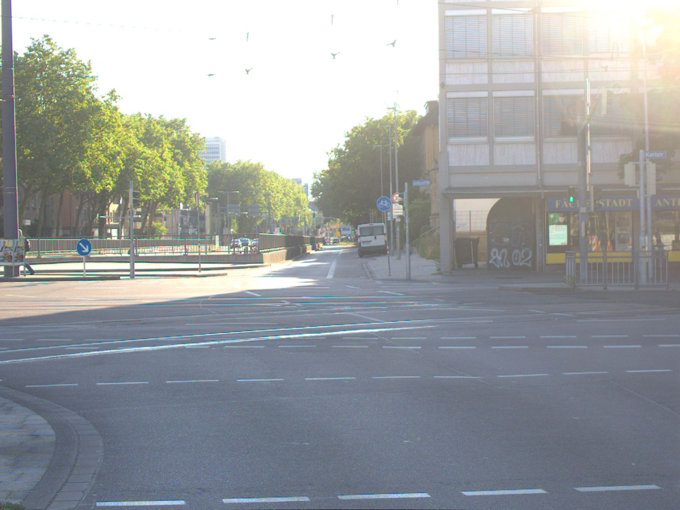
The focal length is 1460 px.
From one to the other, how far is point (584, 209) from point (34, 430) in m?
43.6

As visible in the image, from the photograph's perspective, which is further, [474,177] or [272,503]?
[474,177]

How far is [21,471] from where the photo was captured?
9.29m

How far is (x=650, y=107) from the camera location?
173ft

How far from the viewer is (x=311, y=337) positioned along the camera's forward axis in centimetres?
2063

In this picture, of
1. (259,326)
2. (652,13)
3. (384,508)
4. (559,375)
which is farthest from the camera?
(652,13)

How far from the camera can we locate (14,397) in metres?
13.5

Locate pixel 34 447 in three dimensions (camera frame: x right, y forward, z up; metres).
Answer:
(-2.15, 10.26, -1.34)

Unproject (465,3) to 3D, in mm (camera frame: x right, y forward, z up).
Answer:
(4741, 55145, 9479)

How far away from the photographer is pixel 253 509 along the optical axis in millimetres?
8019

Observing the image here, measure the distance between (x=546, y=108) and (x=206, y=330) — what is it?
34.3m

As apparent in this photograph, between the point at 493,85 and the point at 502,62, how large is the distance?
0.90 meters

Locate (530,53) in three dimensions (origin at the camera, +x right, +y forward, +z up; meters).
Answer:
(7.18, 54.85, 7.55)

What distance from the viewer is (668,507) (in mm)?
8112

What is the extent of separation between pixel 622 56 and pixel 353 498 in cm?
4814

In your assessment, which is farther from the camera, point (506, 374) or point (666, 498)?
point (506, 374)

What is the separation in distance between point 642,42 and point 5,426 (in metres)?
46.2

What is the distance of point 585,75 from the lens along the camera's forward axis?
54.7m

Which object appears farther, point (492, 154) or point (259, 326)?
point (492, 154)

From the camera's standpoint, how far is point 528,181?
55064 millimetres

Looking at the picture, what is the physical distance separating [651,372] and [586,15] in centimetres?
4054

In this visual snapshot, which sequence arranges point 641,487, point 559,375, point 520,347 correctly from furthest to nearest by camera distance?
point 520,347, point 559,375, point 641,487

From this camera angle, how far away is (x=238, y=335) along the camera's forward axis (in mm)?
21507
